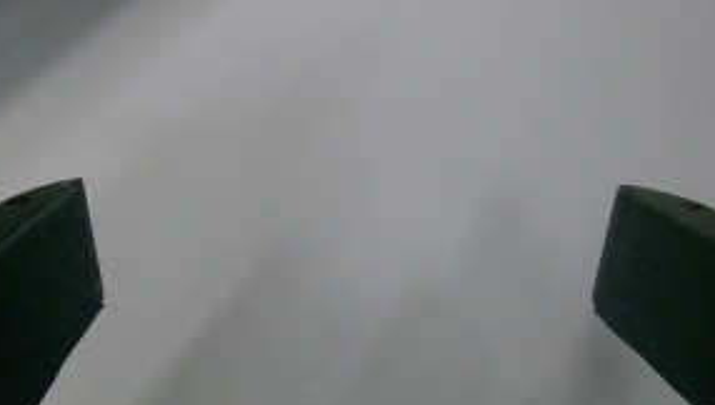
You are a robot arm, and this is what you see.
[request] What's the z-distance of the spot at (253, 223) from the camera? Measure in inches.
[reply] It's about 5.4 in away.
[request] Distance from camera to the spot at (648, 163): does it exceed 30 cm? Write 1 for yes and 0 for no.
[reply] 0
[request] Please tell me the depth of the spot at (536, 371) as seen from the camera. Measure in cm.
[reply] It's 12.1 cm away.
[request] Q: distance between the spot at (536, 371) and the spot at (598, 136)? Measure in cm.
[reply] Roughly 6.5 cm.
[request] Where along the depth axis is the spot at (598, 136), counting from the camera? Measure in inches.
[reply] Approximately 5.8 in.
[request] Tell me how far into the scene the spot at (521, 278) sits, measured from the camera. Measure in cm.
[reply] Roughly 13.0 cm.
